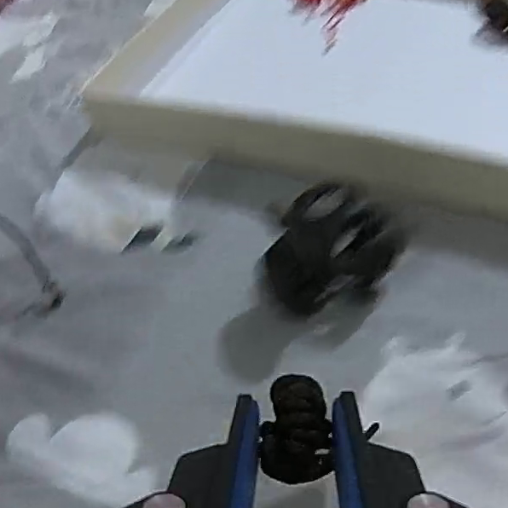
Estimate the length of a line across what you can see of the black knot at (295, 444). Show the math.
Physical size: about 2.7 cm
Opposite edges: (294, 374), (296, 484)
Size in pixels = sqrt((296 - 294)^2 + (484 - 374)^2) = 110 px
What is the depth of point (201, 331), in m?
0.213
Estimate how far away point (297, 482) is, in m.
0.121
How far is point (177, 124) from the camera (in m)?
0.265
